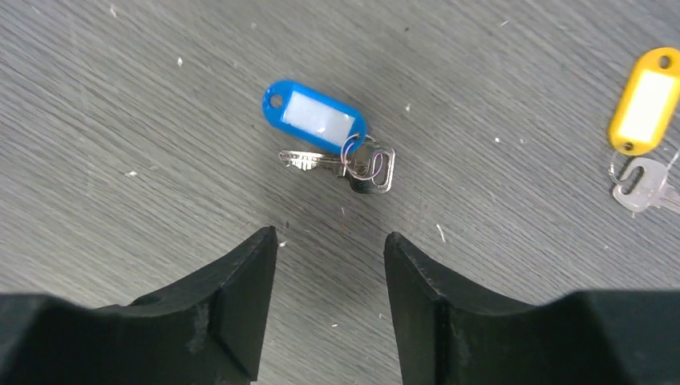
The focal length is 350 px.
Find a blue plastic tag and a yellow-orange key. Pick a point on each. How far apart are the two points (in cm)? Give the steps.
Blue plastic tag: at (308, 114), depth ~ 15.4 cm
Yellow-orange key: at (645, 108), depth ~ 15.6 cm
Gap in the image plane ~ 15.3 cm
Depth gap = 15.6 - 15.4 = 0.2 cm
Total distance = sqrt(gap in the image plane**2 + depth gap**2) = sqrt(15.3**2 + 0.2**2) = 15.3 cm
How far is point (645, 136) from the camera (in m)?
0.157
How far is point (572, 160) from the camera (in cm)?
16.3
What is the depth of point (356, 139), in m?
0.157
